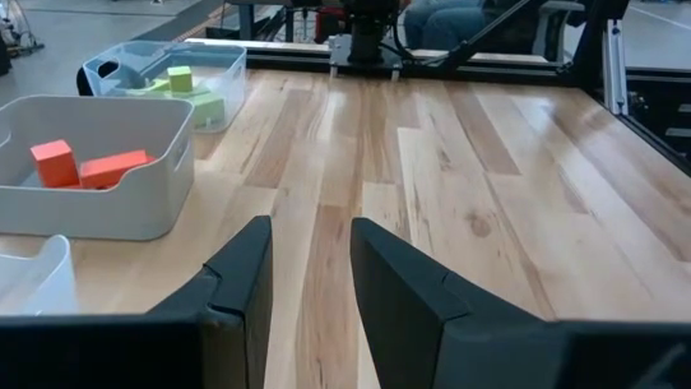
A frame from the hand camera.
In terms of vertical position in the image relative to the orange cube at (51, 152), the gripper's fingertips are further down.
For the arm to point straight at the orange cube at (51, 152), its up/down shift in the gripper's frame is 5.7 centimeters down.
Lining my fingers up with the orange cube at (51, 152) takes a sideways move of 22.0 centimeters left.
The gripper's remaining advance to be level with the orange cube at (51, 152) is 25.1 centimeters.
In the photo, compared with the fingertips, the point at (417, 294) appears lower.
